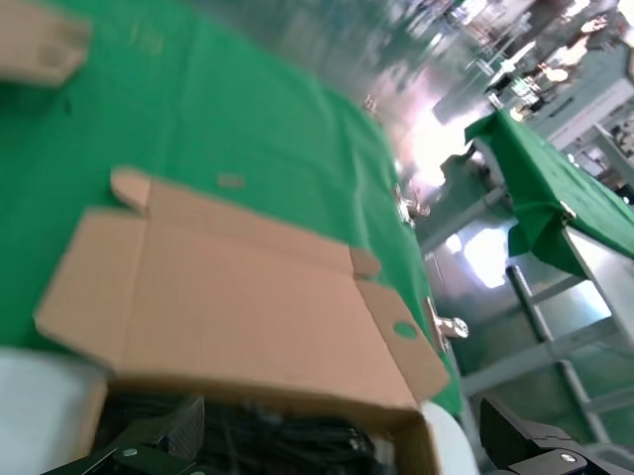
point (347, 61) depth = 321 cm
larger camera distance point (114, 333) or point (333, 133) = point (333, 133)
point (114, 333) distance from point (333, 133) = 50 cm
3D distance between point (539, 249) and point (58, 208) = 143 cm
